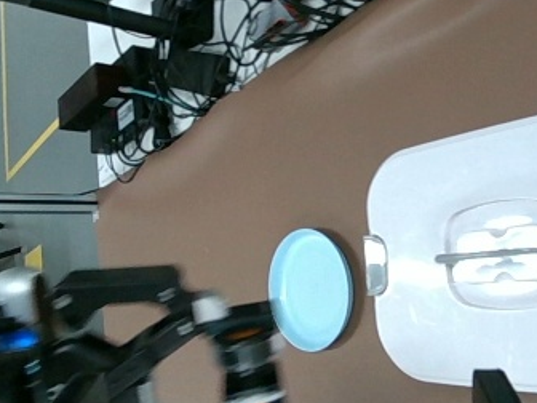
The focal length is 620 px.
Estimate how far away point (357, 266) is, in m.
0.894
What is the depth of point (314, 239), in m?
0.930
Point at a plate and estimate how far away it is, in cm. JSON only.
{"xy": [312, 275], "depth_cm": 93.5}
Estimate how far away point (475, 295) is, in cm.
57.8
